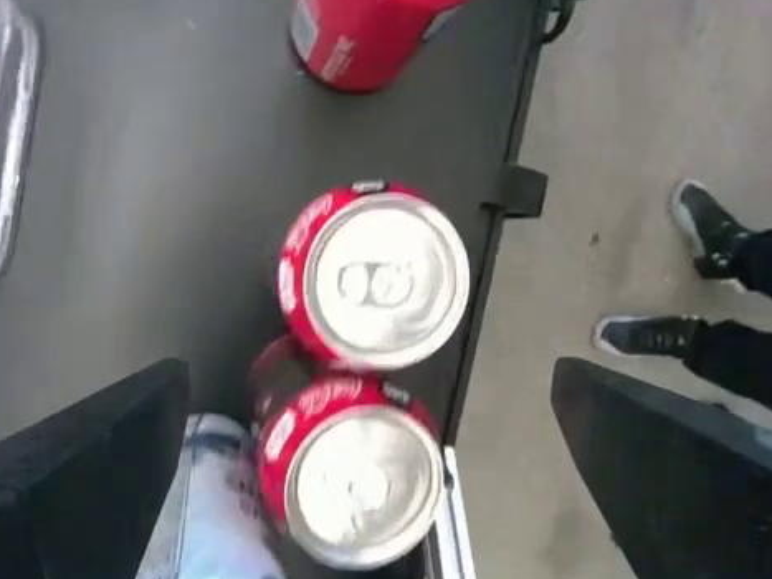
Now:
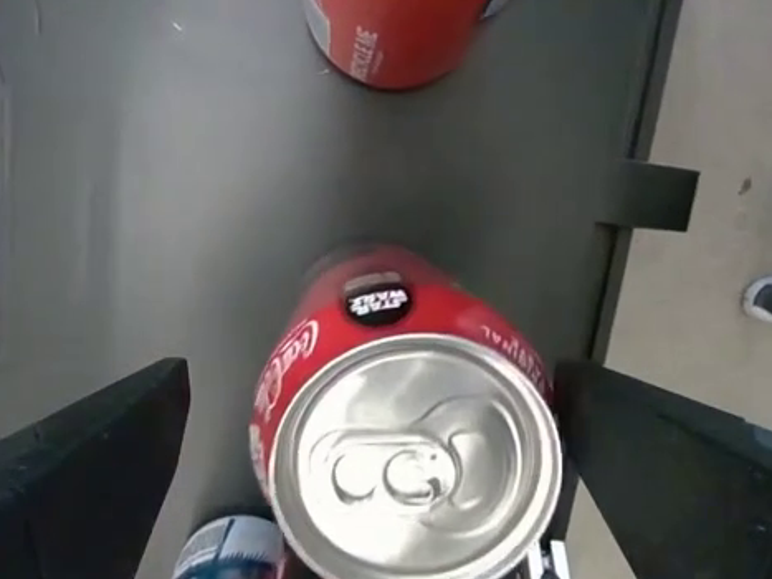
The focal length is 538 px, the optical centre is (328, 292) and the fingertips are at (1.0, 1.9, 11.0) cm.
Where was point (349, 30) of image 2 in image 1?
[332, 37]
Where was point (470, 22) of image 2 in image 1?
[415, 42]
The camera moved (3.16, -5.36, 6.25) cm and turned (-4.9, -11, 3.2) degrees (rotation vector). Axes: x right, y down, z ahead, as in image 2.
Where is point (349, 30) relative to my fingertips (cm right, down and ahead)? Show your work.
Match in image 1: (332, 37)
Lens distortion: small
With the camera's turn undone = (332, 37) rotated by (4.9, 11, -3.2) degrees = (423, -30)
Disparity in x = 423 - 349 = 74 px
Pixels from centre = 423 - 328 = 95 px
Depth = (focal length * move right - pixels from centre * move ahead) / disparity = (538 * 3.16 - 95 * 6.25) / 74 = (1700.08 - 593.75) / 74 = 1106.33 / 74 = 15.0 cm
Right of the camera = (x - centre x) * depth / focal length = (349 - 328) * 15.0 / 538 = 0.6 cm
Down from the camera = (y - centre y) * depth / focal length = (30 - 292) * 15.0 / 538 = -7.3 cm
Offset = (right, down, depth) - fingertips = (0.6, -7.3, 15.0) - (1.0, 1.9, 11.0) = (-0.4, -9.2, 4.0) cm
Is that point where the fingertips would close? no
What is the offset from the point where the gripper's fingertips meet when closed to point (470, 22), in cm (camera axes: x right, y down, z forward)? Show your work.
Match in image 1: (415, 42)
Lens distortion: small
With the camera's turn undone = (415, 42) rotated by (4.9, 11, -3.2) degrees = (515, -39)
Disparity in y = -39 - 22 = -61 px
Pixels from centre = -39 - 292 = -331 px
Depth = (focal length * move down - pixels from centre * move ahead) / disparity = (538 * (-5.36) - (-331) * 6.25) / (-61) = (-2883.68 - (-2068.75)) / (-61) = -814.93 / (-61) = 13.4 cm
Right of the camera = (x - centre x) * depth / focal length = (470 - 328) * 13.4 / 538 = 3.5 cm
Down from the camera = (y - centre y) * depth / focal length = (22 - 292) * 13.4 / 538 = -6.7 cm
Offset = (right, down, depth) - fingertips = (3.5, -6.7, 13.4) - (1.0, 1.9, 11.0) = (2.5, -8.6, 2.4) cm
Is that point where the fingertips would close? no
